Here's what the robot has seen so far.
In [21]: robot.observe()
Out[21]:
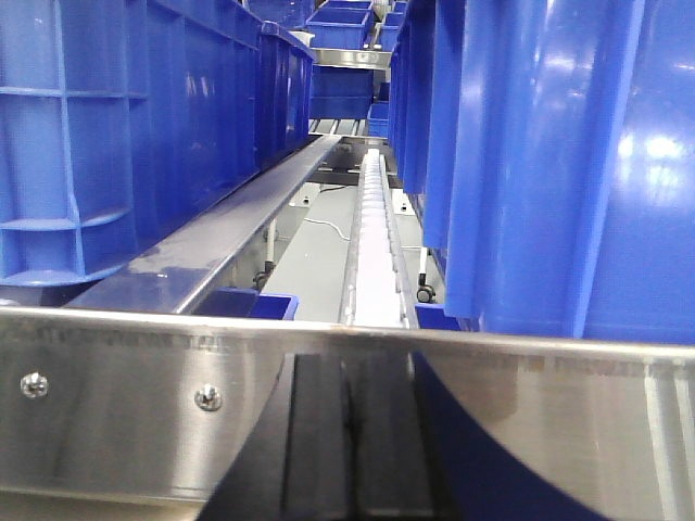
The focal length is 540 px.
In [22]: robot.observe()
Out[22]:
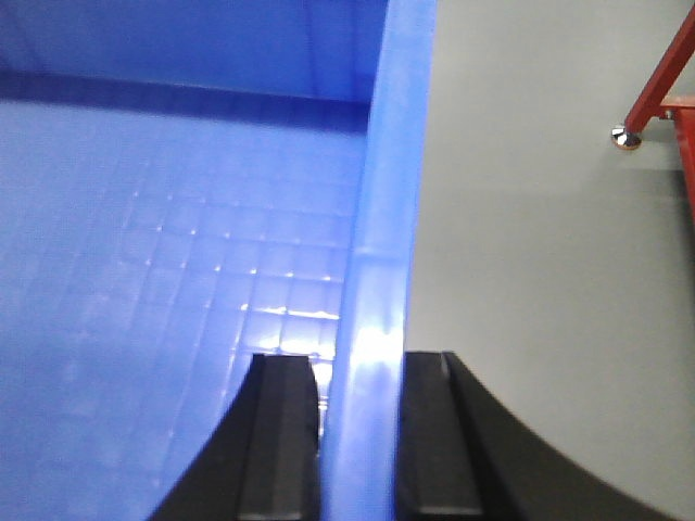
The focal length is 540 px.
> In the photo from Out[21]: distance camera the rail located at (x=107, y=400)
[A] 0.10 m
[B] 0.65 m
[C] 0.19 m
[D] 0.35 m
C
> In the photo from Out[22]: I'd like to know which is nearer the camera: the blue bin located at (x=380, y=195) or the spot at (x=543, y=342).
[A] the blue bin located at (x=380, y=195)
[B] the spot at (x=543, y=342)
A
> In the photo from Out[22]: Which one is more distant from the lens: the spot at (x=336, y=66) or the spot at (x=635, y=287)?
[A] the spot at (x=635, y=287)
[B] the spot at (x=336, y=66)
A
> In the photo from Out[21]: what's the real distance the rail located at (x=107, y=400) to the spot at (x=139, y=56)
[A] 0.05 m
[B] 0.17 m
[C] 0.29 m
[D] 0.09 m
B
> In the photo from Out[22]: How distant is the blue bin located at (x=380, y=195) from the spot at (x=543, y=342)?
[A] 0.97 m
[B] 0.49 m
A
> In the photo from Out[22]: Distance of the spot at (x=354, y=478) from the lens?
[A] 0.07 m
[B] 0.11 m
B
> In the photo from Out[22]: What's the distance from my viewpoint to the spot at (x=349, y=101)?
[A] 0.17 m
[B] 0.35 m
B
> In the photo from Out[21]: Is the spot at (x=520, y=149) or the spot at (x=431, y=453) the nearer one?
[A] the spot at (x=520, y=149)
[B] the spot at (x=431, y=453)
B
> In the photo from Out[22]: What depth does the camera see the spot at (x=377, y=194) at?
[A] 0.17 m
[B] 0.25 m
A
